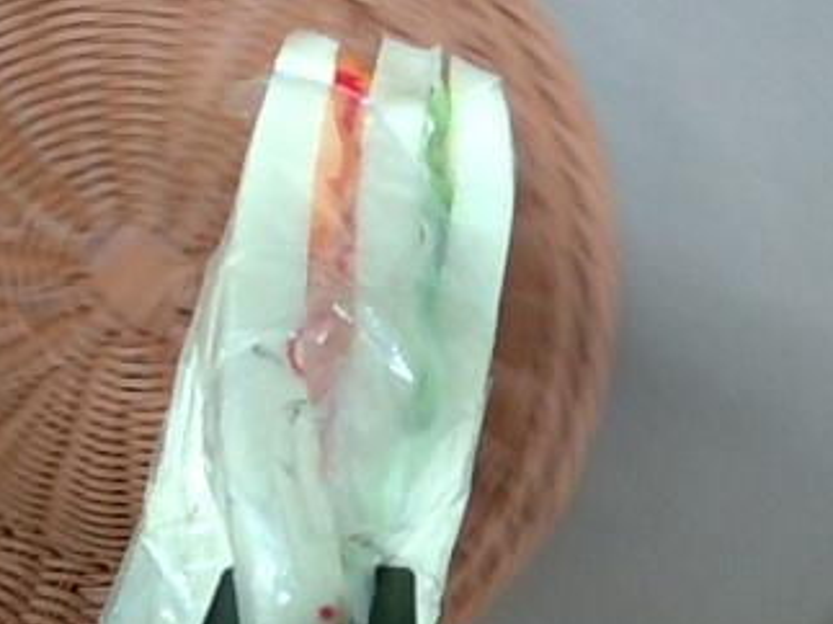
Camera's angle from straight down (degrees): 13°
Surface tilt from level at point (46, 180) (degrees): 1°
